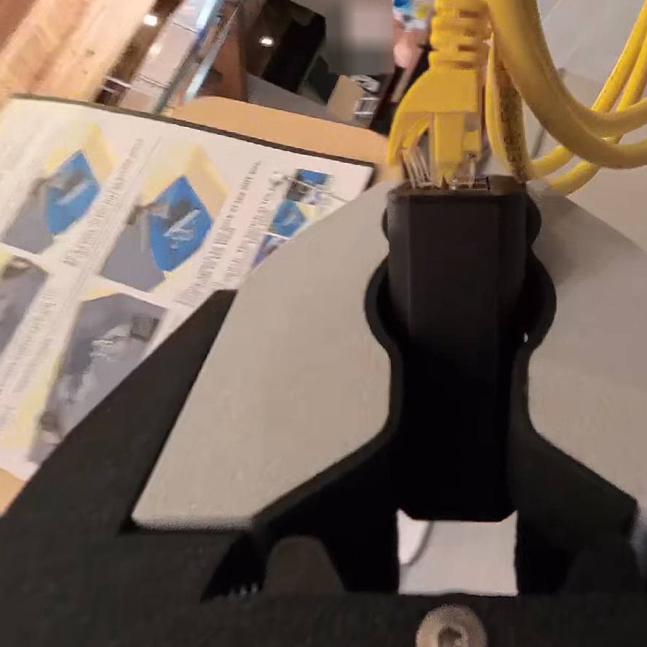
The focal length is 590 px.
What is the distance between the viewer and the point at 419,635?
54 millimetres

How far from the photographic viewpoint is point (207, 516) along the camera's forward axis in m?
0.071

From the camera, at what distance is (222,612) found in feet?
0.193

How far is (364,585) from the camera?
8.5cm
